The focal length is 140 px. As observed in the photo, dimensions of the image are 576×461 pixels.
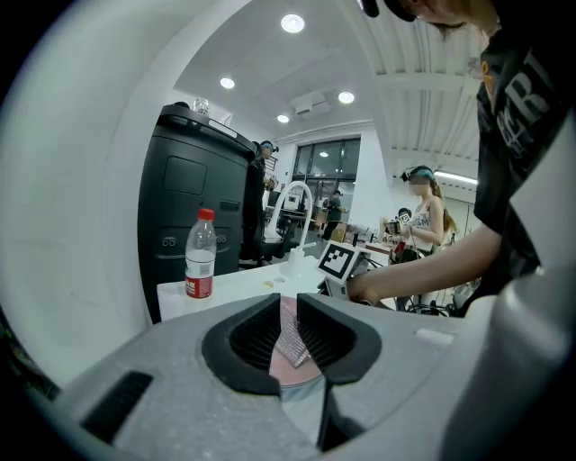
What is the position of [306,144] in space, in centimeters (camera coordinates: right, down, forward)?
(90.9, -428.9, 622.6)

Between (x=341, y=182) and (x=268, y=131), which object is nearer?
(x=341, y=182)

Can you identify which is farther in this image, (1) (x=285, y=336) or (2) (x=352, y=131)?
(2) (x=352, y=131)

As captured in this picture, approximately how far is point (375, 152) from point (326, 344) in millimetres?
5477

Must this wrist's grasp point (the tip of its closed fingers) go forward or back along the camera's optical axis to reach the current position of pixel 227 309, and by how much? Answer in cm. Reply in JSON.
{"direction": "back", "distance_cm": 3.3}

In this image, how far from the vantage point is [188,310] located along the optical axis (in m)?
0.233

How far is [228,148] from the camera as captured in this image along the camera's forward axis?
20.70 inches

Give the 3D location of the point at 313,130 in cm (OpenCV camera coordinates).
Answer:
(108.8, -428.5, 508.4)

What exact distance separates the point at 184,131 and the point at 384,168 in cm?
417.6

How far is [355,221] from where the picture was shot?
434.3 cm

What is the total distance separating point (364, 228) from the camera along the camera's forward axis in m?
4.118

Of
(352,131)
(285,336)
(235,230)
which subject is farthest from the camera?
(352,131)

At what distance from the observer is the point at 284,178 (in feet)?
22.045

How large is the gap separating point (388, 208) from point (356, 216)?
3.454ft

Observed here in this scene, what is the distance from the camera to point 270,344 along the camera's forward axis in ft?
0.288

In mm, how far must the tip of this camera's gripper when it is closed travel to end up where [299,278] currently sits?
455

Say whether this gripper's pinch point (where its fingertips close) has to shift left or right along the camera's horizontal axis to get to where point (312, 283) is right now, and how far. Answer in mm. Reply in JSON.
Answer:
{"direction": "right", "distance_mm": 90}

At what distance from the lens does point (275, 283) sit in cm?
46.6

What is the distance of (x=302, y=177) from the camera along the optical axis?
256.99 inches

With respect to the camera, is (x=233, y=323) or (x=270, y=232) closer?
(x=233, y=323)

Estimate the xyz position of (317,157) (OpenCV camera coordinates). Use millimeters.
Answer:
(1366, -3420, 5960)

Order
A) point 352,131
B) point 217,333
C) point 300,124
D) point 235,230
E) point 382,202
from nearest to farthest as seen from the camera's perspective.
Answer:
point 217,333 → point 235,230 → point 382,202 → point 352,131 → point 300,124

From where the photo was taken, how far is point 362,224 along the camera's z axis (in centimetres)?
418.1

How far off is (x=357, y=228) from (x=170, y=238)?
457.2 centimetres

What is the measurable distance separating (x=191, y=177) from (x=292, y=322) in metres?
0.592

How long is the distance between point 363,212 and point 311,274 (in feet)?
14.303

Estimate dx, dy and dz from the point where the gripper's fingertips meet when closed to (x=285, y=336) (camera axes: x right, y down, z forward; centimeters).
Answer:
(-1.4, 19.7, 15.8)
